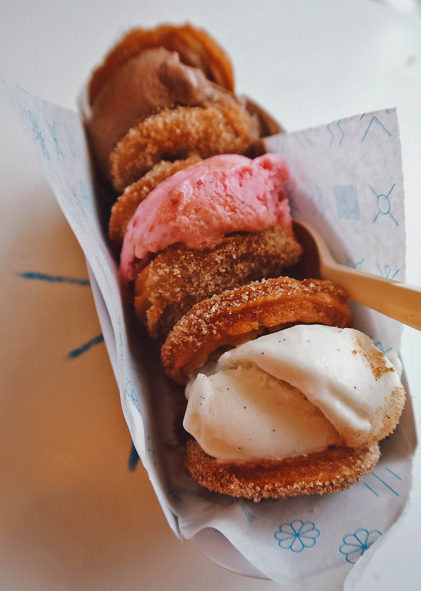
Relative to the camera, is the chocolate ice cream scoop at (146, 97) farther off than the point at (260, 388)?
yes
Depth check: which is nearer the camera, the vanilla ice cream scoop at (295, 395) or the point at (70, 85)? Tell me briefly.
The nearer one is the vanilla ice cream scoop at (295, 395).
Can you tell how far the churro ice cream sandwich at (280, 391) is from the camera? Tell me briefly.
15.4 centimetres from the camera.
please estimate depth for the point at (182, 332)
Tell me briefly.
Somewhere near 16.7 centimetres.
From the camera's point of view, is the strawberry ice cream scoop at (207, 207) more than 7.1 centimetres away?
yes
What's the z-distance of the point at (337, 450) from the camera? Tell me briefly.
Depth: 15.4 centimetres.
